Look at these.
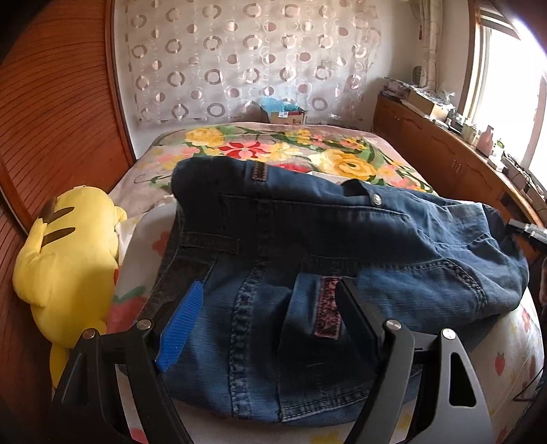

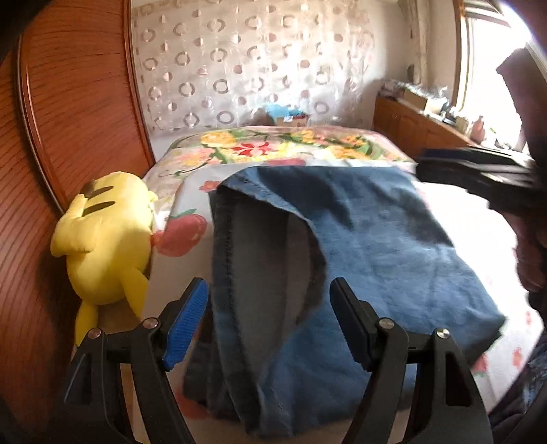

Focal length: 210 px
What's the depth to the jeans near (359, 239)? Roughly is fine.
18 cm

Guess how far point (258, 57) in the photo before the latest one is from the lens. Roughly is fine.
133 cm

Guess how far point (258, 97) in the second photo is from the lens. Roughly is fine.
170 cm

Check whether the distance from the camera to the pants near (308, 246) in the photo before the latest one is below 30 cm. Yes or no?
Yes

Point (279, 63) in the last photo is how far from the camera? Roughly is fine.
149 cm

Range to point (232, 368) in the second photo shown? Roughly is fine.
11 cm

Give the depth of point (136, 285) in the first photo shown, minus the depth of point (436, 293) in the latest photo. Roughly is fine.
3 cm

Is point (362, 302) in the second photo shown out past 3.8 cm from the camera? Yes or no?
Yes

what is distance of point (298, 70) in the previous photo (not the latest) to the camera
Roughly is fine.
145 cm

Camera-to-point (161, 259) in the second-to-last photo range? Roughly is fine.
19 cm

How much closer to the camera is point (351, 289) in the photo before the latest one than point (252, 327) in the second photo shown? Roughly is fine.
4 cm

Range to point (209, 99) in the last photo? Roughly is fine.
163 cm

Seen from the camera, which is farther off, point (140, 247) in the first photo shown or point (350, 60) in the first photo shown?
Point (350, 60) in the first photo shown

